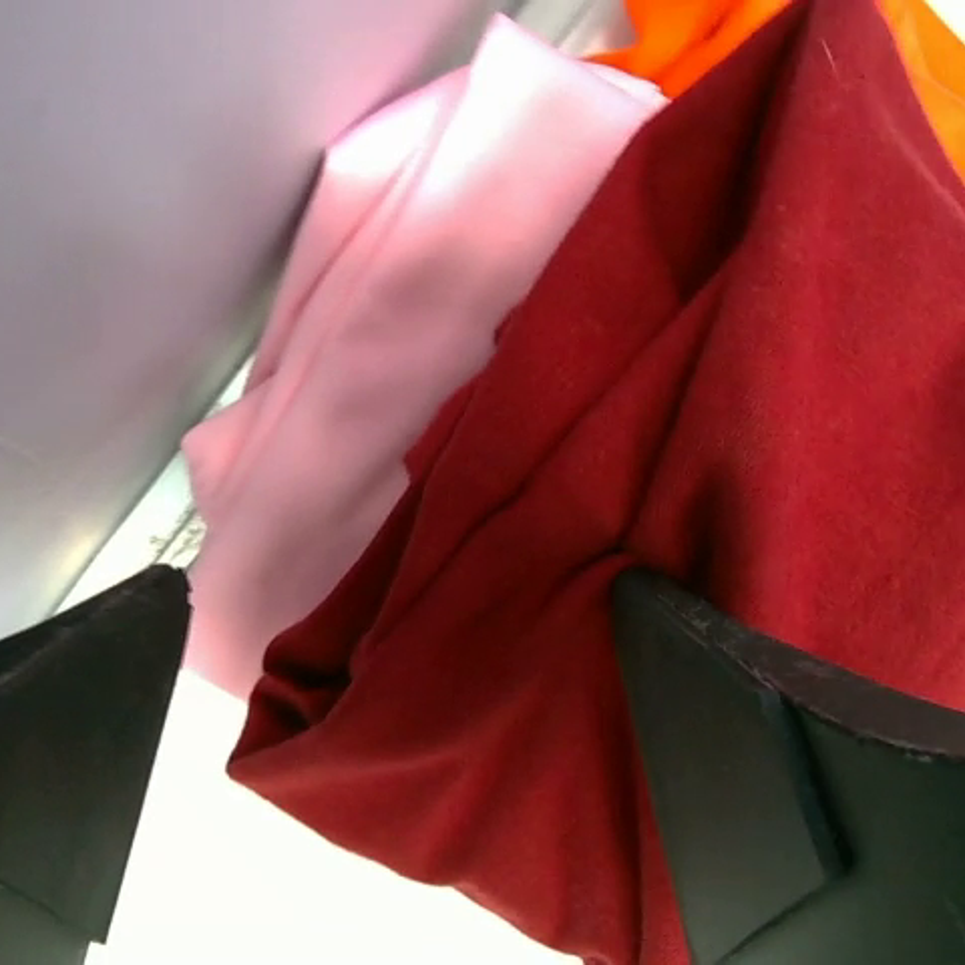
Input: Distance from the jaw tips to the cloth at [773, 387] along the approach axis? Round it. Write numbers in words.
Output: one centimetre
